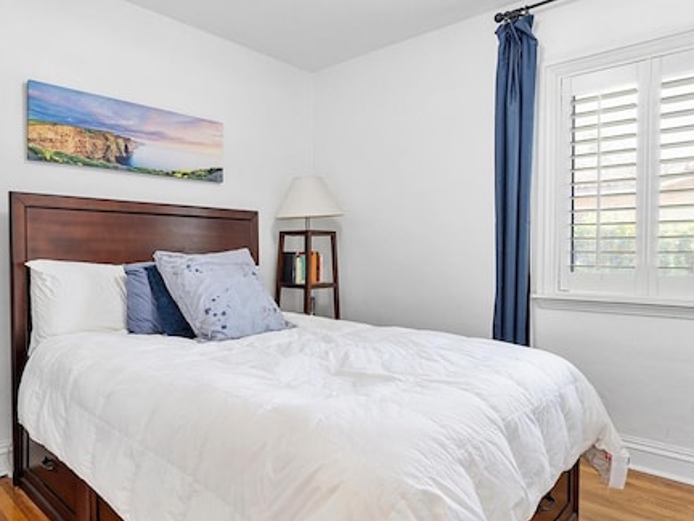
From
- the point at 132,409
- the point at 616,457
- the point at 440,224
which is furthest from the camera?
the point at 440,224

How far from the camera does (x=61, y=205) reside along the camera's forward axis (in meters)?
2.34

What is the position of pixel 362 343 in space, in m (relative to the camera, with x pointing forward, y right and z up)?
(2.05, 0.06, -0.34)

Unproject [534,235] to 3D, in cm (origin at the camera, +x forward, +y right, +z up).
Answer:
(293, 106, 14)

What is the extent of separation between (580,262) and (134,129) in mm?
2629

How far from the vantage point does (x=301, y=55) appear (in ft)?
11.9

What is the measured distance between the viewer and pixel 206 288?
2.25 metres

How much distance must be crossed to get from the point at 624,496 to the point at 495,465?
1.55m

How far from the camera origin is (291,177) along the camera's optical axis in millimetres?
3855

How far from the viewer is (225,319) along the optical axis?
2208mm

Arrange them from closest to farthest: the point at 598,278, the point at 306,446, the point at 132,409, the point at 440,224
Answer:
the point at 306,446 < the point at 132,409 < the point at 598,278 < the point at 440,224

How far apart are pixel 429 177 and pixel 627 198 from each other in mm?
1136

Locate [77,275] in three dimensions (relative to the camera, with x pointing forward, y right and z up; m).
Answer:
(2.21, -1.27, -0.07)

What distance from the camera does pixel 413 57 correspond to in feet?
11.1

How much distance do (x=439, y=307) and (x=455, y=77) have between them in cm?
148

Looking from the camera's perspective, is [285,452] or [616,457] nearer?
[285,452]

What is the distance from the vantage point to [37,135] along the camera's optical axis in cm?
235

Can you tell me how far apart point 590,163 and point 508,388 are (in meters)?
1.76

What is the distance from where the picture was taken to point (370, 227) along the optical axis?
12.0 feet

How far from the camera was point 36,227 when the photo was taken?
2.25 meters

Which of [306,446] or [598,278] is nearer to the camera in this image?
[306,446]

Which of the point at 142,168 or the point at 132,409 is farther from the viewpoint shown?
the point at 142,168

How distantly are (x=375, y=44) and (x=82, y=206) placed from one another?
88.1 inches
